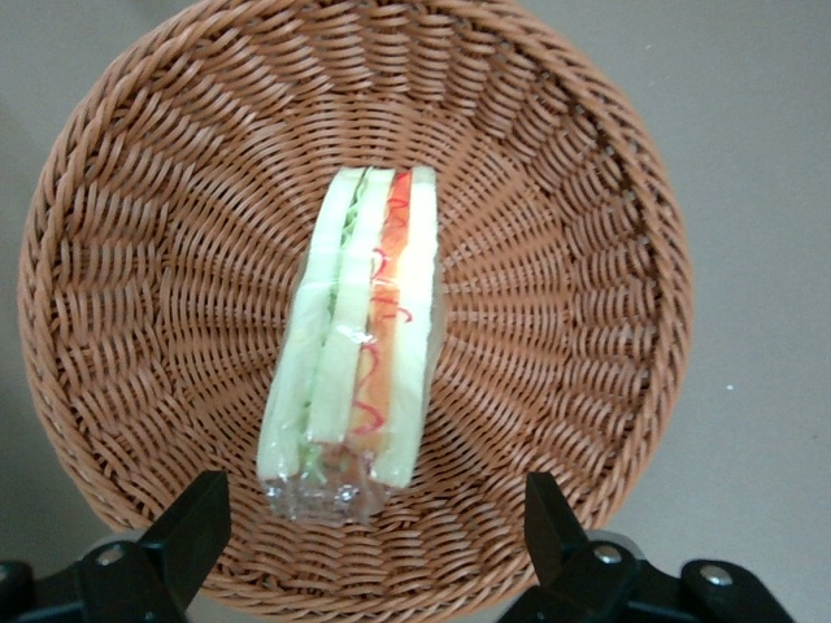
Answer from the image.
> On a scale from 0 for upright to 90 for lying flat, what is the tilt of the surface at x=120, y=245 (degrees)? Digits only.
28
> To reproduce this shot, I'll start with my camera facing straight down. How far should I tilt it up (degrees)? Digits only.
5
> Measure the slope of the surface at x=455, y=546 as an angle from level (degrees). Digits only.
56
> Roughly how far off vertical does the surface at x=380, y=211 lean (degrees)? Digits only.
47
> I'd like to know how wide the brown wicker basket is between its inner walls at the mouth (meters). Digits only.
0.273
